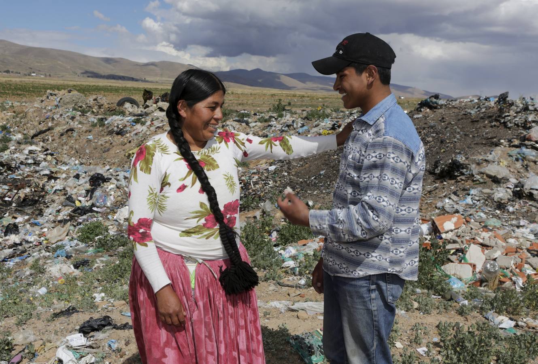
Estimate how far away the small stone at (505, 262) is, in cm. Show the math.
Edge pixels: (496, 261), (513, 261)
Physical span ≈ 20.0 cm
Apparent span = 513 − 496 = 17 px
Focal length ≈ 400 px
Distance = focal length × physical span ÷ apparent span = 400 × 20.0 ÷ 17 = 470.6 cm
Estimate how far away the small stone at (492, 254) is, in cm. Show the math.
Edge pixels: (485, 257), (503, 250)
Physical span ≈ 23.3 cm
Apparent span = √((503 − 485)² + (257 − 250)²) = 19 px
Distance = focal length × physical span ÷ apparent span = 400 × 23.3 ÷ 19 = 490.5 cm
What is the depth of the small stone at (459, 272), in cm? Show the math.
Edge pixels: (441, 268), (473, 270)
Physical span ≈ 36.7 cm
Apparent span = √((473 − 441)² + (270 − 268)²) = 32 px
Distance = focal length × physical span ÷ apparent span = 400 × 36.7 ÷ 32 = 458.8 cm
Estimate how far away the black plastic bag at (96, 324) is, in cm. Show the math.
Edge pixels: (78, 330), (112, 319)
Physical span ≈ 32.2 cm
Apparent span = √((112 − 78)² + (330 − 319)²) = 36 px
Distance = focal length × physical span ÷ apparent span = 400 × 32.2 ÷ 36 = 357.8 cm
